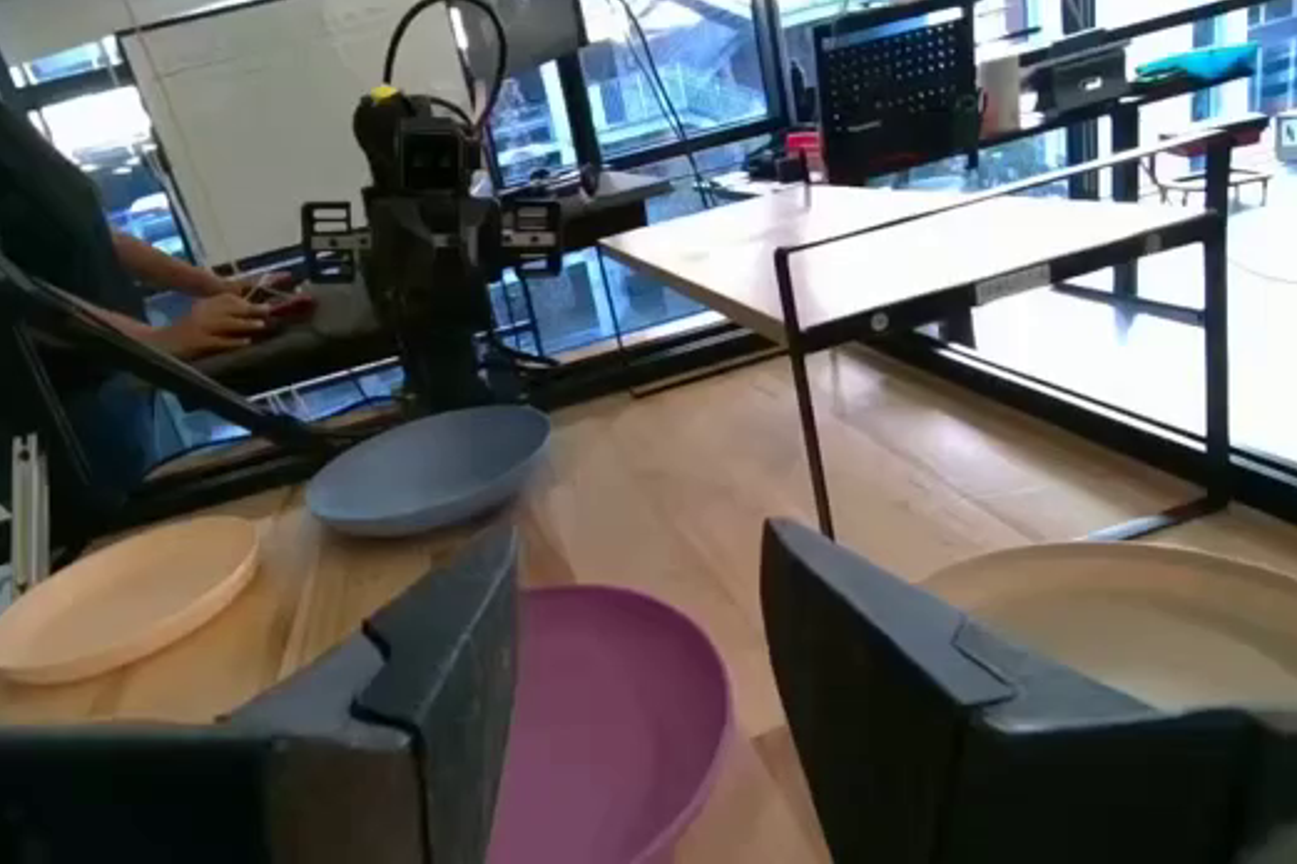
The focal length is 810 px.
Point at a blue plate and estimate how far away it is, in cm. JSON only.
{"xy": [426, 476], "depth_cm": 67.1}
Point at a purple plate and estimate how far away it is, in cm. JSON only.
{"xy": [626, 693], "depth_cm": 36.3}
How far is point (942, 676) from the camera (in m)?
0.065
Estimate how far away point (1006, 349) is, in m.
0.604
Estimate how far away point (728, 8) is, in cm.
347.2
